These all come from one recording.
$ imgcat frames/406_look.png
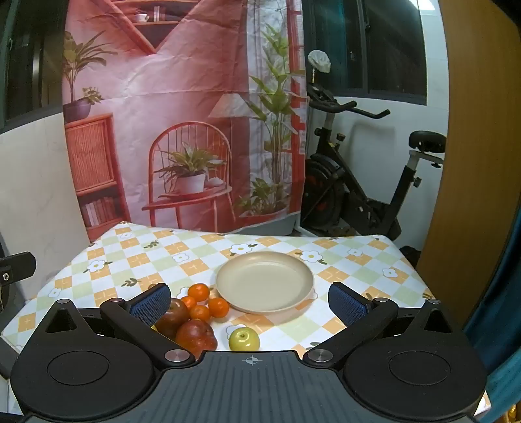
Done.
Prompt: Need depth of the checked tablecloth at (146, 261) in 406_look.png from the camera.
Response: 58.2 cm

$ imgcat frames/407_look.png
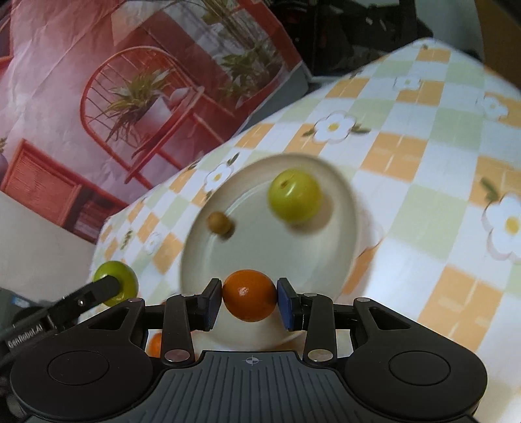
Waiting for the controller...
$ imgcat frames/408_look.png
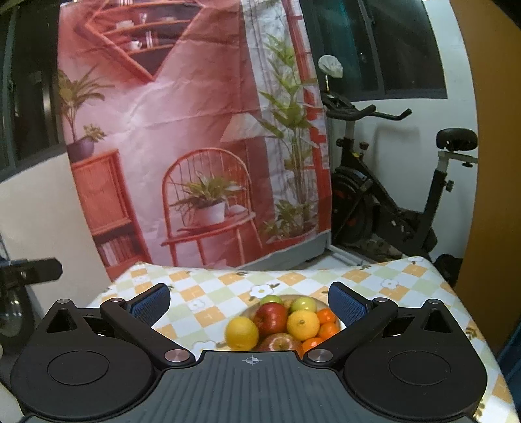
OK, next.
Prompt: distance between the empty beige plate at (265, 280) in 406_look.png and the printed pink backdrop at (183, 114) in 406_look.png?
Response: 82.1 cm

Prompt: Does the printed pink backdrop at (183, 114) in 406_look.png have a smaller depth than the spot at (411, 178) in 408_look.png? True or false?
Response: true

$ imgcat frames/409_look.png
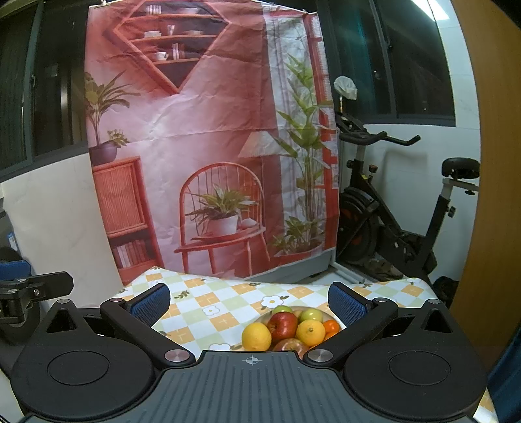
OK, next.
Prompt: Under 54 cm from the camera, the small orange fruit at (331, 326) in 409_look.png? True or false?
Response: true

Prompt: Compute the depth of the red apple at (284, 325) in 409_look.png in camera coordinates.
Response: 42.2 cm

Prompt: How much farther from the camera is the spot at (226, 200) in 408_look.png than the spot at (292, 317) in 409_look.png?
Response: 64.5 cm

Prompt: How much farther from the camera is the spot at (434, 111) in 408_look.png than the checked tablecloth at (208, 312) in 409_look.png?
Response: 32.6 cm

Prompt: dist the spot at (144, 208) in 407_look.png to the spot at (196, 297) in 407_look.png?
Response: 42.9 cm

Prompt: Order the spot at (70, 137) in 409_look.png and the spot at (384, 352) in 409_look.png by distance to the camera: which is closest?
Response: the spot at (384, 352) in 409_look.png

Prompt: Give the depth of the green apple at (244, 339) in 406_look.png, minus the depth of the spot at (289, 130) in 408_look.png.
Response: -80.2 cm

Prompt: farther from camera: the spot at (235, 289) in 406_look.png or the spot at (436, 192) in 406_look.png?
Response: the spot at (436, 192) in 406_look.png

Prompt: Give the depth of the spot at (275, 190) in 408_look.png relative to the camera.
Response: 119.1 cm

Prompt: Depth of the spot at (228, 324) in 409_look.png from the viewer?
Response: 52.9 cm

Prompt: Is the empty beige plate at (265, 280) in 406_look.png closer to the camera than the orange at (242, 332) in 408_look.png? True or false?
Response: false

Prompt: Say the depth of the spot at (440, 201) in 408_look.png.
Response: 105.0 cm

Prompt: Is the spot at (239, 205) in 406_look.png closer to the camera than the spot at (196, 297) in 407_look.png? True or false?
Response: false

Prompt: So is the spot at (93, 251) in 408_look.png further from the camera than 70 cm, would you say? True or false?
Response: true

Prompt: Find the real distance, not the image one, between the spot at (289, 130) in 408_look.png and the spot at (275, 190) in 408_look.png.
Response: 31.7 cm

